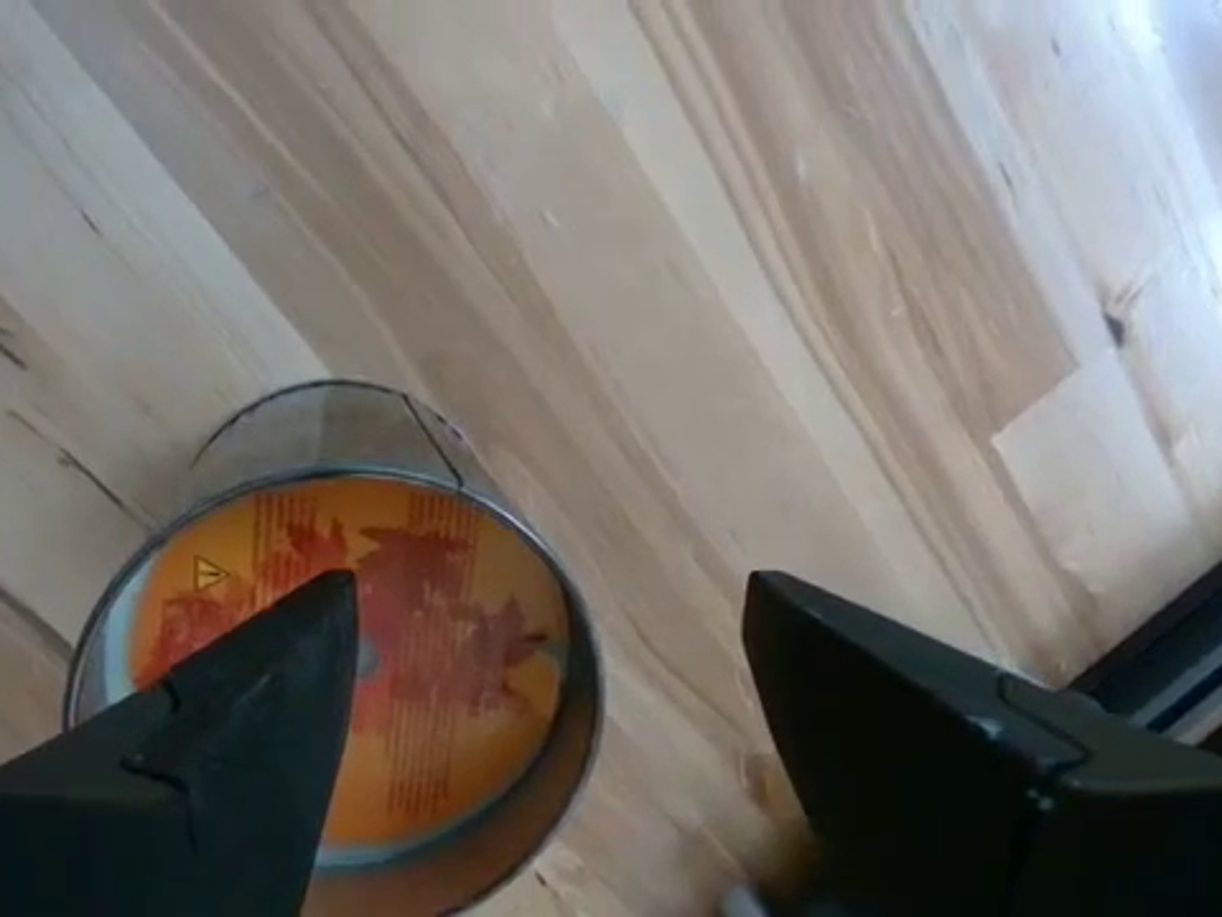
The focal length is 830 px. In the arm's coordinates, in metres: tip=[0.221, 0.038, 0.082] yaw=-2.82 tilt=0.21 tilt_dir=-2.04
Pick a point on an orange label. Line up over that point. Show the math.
Orange label: pixel (423, 668)
Spot straight below the gripper: (539, 552)
Offset right in the image ≈ -0.017 m
Offset up in the image ≈ -0.021 m
Image right, in the arm's axes = (cos(yaw), sin(yaw)) = (cos(-2.82), sin(-2.82)) = (-0.949, -0.316)
Image up, in the arm's axes = (-sin(yaw), cos(yaw)) = (0.316, -0.949)
Move = offset right * image right + offset up * image up = -0.017 * (-0.949, -0.316) + (-0.021) * (0.316, -0.949) = (0.009, 0.025) m
Goal = tip + move = (0.221, 0.038) + (0.009, 0.025) = (0.230, 0.063) m
Length of the move = sqrt(0.009^2 + 0.025^2) = 0.027 m
Lined up already (within 0.02 m)? 0.027 >= 0.02, so no
